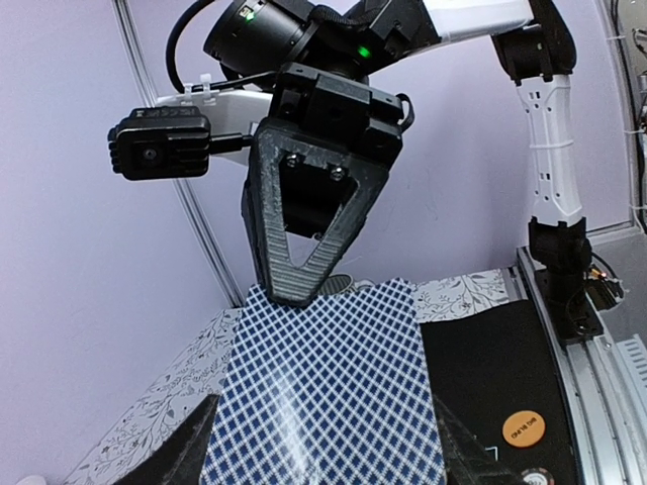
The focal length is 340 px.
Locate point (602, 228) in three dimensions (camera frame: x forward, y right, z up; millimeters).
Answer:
(560, 594, 20)

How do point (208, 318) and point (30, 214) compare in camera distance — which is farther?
point (208, 318)

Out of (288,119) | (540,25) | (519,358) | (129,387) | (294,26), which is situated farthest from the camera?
(129,387)

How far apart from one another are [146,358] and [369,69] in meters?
0.706

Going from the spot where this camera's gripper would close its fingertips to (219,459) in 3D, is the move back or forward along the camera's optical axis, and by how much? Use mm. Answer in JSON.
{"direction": "back", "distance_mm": 24}

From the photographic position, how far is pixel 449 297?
597mm

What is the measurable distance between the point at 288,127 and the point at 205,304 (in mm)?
790

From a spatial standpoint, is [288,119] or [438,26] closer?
[288,119]

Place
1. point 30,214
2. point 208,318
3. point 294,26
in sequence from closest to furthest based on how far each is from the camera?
point 294,26
point 30,214
point 208,318

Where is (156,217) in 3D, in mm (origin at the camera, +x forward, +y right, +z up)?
(763, -395, 49)

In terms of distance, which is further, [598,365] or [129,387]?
[129,387]

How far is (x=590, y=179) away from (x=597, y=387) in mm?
441

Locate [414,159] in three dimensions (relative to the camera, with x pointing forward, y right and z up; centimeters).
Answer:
(65.3, 18.7, 15.7)

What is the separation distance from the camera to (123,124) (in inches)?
5.56

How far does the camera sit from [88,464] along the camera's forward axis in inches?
16.90

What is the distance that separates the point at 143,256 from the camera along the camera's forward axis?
2.316 feet

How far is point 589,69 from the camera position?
456 millimetres

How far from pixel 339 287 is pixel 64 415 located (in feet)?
1.908

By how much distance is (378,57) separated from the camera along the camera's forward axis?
0.730ft

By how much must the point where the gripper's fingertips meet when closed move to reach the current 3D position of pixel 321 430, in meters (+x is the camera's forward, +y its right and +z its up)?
(-0.016, 0.000, 0.003)

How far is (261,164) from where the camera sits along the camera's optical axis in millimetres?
143

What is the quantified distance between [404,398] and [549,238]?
1.376ft

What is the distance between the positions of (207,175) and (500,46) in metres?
0.707

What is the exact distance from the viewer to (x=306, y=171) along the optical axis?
0.499ft

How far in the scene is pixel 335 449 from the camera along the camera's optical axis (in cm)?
7.3

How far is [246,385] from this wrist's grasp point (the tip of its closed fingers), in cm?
2.4

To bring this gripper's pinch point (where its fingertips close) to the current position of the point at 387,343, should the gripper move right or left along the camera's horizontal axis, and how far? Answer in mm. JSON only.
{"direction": "right", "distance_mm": 20}
